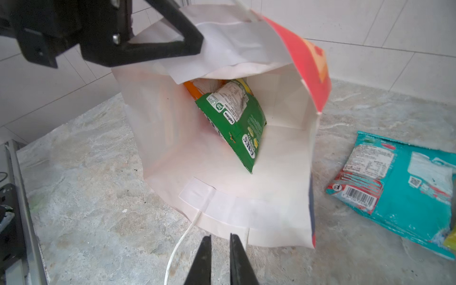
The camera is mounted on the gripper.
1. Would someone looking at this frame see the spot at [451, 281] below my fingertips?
yes
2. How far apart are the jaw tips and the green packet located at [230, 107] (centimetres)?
19.5
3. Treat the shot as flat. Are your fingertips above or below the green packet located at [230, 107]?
below
